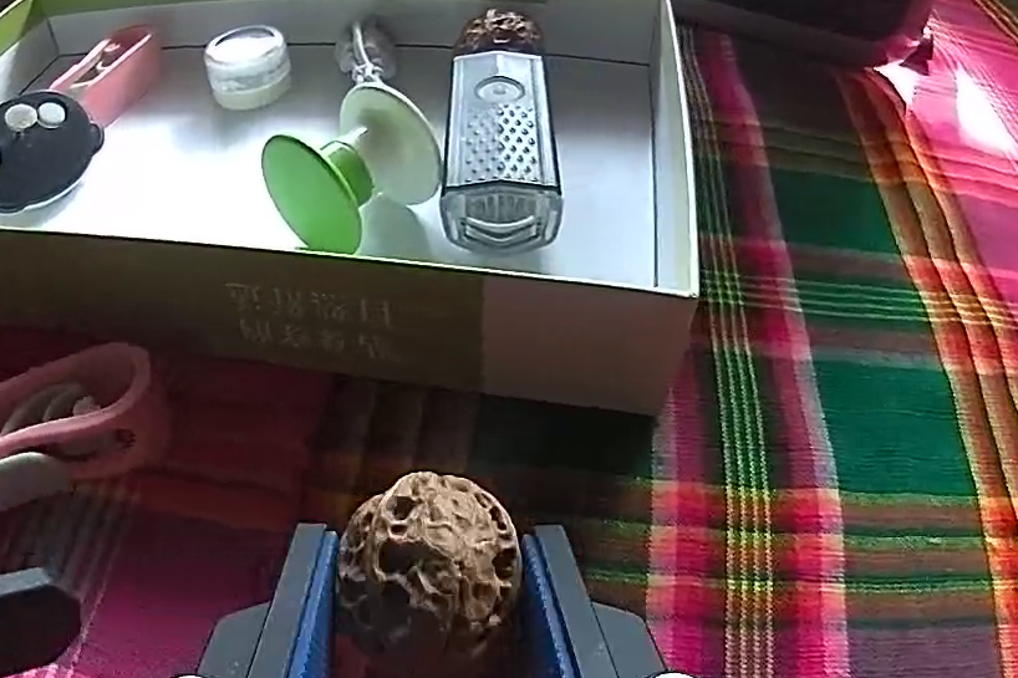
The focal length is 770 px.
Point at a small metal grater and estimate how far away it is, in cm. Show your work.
Position in the image: (504, 143)
Edges: (446, 150), (554, 150)
Span in pixels = 554 − 446 = 108 px
Physical span ≈ 2.6 cm
Depth = focal length × physical span / span in pixels = 770 × 2.6 / 108 = 18.5 cm
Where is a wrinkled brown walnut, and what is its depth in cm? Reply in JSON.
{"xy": [427, 594], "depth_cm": 10.1}
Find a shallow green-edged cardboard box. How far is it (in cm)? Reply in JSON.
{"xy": [303, 306], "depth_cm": 14.7}
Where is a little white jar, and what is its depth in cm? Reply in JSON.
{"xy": [244, 65], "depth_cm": 22.4}
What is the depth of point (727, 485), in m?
0.141
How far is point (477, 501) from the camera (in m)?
0.113
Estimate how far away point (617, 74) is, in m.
0.234
